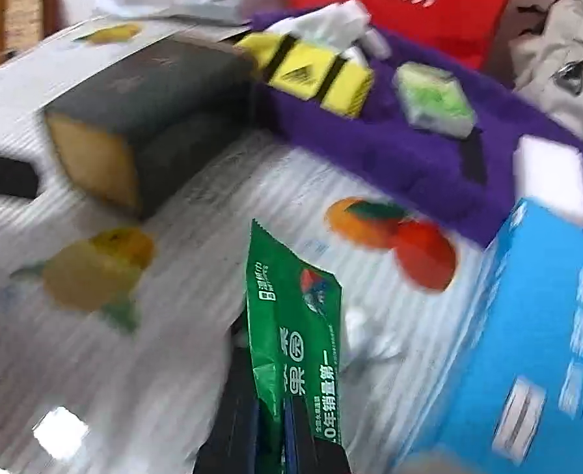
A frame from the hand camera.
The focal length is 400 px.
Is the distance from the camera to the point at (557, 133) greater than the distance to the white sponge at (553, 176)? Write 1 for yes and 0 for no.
1
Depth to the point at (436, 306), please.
20.5 cm.
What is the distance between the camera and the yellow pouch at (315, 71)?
29.3 cm.
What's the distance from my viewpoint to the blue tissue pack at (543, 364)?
12.2 cm.
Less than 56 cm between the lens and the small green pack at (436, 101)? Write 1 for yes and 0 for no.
1
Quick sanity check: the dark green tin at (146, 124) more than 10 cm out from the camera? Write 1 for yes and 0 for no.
1
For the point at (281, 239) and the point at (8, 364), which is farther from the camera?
The point at (281, 239).
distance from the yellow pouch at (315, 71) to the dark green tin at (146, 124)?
15.9 cm.
